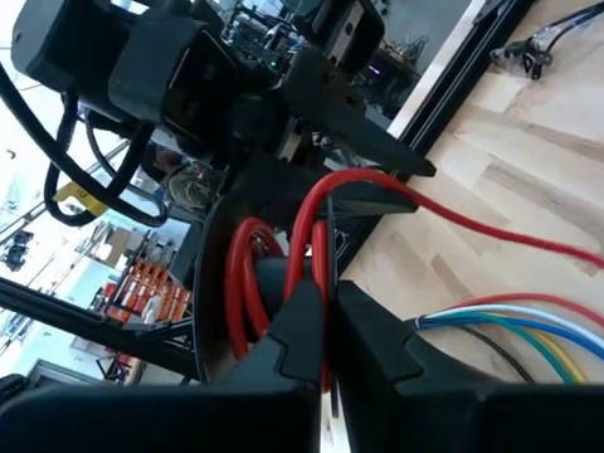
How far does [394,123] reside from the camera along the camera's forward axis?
71.6 centimetres

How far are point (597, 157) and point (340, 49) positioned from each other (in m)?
0.24

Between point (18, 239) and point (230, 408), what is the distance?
5.11 m

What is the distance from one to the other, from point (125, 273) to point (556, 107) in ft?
14.77

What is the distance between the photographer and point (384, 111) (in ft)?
8.04

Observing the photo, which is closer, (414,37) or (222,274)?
(222,274)

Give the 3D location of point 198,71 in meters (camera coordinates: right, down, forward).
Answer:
(-0.048, -0.071, 0.184)

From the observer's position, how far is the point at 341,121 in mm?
189

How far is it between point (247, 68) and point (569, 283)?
0.880 feet

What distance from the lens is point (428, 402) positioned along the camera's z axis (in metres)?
0.05

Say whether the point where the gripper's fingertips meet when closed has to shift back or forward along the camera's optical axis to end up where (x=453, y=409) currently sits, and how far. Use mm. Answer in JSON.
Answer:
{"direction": "back", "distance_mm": 66}

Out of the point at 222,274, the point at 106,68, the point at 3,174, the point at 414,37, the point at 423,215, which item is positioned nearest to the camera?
the point at 222,274

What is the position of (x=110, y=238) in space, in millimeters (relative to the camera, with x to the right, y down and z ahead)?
(-2167, 132, 4516)

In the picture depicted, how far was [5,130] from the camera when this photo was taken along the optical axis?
12.044 feet

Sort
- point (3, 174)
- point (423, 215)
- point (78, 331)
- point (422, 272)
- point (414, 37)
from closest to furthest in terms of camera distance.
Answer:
point (422, 272) < point (423, 215) < point (78, 331) < point (414, 37) < point (3, 174)

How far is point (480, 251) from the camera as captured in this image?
39.4cm

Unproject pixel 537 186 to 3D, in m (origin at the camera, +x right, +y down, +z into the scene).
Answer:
(0.210, -0.036, 0.366)

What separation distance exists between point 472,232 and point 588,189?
0.11m

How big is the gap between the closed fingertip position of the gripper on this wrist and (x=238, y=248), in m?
0.03

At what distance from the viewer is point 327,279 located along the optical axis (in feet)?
0.33

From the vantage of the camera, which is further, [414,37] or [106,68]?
[414,37]

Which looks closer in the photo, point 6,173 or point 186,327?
point 186,327

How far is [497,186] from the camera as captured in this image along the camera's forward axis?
1.355 ft

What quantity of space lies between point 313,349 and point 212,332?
6.0 cm

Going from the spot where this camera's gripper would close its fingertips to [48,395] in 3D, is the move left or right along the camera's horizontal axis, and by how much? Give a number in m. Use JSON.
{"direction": "left", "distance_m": 0.028}

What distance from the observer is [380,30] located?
242mm

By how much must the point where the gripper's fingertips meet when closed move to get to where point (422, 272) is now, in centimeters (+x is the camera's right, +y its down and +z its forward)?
(12.7, 3.4, 35.0)
